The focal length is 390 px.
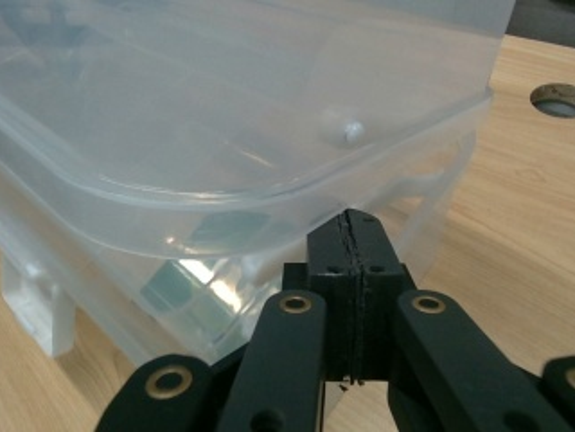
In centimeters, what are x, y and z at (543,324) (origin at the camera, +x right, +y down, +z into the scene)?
(15.0, 6.4, 22.0)

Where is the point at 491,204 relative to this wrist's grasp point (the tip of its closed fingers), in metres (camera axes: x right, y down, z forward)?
(0.135, -0.015, 0.166)

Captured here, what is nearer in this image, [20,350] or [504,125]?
[20,350]

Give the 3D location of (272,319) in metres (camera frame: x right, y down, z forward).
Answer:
(-0.003, 0.018, 0.068)

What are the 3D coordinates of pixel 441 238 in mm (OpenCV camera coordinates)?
(106, 16, 265)

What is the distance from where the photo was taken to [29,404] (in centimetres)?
25.2

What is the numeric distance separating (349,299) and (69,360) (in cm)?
25.5

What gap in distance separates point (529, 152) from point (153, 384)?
13.06 inches

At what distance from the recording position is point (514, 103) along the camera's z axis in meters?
0.34

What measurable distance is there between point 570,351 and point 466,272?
0.07 m

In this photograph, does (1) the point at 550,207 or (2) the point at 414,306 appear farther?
(1) the point at 550,207

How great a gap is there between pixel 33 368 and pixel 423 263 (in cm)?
26.7

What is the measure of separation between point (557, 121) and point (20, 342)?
44.9 centimetres

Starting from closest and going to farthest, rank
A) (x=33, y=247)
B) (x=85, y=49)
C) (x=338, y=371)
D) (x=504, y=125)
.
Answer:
(x=338, y=371), (x=33, y=247), (x=85, y=49), (x=504, y=125)

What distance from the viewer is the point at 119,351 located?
26.2 centimetres

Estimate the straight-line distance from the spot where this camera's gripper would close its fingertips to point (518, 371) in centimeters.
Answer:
6.3

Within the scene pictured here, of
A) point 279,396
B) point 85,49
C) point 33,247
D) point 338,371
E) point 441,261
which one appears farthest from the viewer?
point 85,49

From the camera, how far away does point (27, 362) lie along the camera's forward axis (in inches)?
10.64

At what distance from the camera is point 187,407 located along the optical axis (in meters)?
0.05

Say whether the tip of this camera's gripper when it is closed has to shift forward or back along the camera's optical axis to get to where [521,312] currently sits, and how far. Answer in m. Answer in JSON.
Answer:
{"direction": "forward", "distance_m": 0.115}

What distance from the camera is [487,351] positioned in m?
0.06

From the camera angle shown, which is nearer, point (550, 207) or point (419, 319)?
point (419, 319)

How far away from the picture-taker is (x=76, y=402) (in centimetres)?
24.6

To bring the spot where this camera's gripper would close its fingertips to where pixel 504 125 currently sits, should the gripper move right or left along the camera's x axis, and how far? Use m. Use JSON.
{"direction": "right", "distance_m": 0.171}

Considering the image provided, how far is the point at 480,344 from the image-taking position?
6.1 cm

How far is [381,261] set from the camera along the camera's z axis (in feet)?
0.27

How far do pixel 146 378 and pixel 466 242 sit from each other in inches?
9.84
